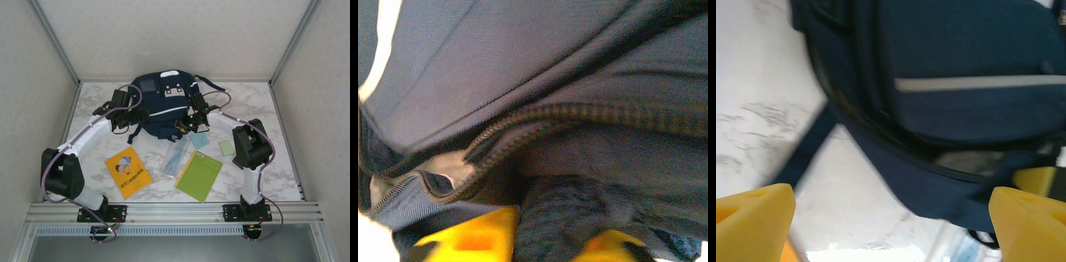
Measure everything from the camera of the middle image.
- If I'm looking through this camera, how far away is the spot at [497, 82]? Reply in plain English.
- From the viewpoint of this photo, the spot at [497, 82] is 9.8 cm away.
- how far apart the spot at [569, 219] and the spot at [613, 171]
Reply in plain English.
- The Euclidean distance from the spot at [569, 219] to the spot at [613, 171] measures 2.2 cm.
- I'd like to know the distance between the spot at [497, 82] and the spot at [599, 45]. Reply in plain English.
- A straight line from the spot at [497, 82] to the spot at [599, 45] would be 4.5 cm long.
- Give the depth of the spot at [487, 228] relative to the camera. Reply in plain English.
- The spot at [487, 228] is at a depth of 7.2 cm.
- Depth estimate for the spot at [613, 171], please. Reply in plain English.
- The camera sees the spot at [613, 171] at a depth of 7.7 cm.
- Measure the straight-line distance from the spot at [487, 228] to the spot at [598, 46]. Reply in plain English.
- The direct distance between the spot at [487, 228] and the spot at [598, 46] works out to 7.0 cm.
